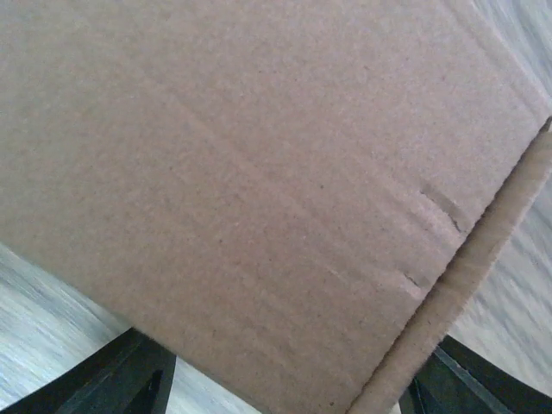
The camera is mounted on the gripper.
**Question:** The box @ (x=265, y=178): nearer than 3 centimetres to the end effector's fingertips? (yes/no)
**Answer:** No.

